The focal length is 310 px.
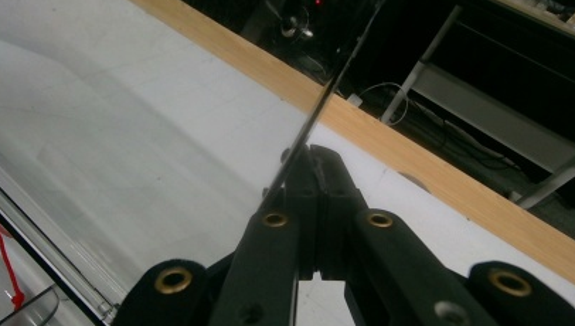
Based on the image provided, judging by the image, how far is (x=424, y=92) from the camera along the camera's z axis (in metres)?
1.455

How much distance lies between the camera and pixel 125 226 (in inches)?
6.90

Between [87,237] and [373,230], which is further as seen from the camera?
[87,237]

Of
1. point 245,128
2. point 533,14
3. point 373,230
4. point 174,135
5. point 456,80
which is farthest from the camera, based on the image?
point 456,80

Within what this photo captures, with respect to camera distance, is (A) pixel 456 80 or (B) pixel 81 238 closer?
(B) pixel 81 238

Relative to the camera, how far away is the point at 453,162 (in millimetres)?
1567

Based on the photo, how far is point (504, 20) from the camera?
2.537 feet

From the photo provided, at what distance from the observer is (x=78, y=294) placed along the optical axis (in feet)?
0.352

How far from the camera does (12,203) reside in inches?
4.76

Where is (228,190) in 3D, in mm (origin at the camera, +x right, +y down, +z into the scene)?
(-41, 19, 213)

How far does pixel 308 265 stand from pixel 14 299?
140mm

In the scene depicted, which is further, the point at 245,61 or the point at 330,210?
the point at 245,61

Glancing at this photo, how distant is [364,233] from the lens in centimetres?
6.8

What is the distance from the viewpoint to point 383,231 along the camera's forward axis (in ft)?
0.222

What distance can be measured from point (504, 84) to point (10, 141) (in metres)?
1.563

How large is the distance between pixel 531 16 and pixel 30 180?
1007 mm

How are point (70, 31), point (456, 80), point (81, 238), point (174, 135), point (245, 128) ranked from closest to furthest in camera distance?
point (81, 238) → point (174, 135) → point (245, 128) → point (70, 31) → point (456, 80)

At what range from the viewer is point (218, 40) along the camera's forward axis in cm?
39.2

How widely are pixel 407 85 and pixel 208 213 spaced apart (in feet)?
4.752

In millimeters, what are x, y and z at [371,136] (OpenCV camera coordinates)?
(93, -29, 341)

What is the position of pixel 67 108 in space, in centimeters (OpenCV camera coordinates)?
(-16.1, -4.0, 22.2)

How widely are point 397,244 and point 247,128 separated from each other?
0.213 meters

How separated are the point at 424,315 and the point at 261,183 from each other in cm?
18.3
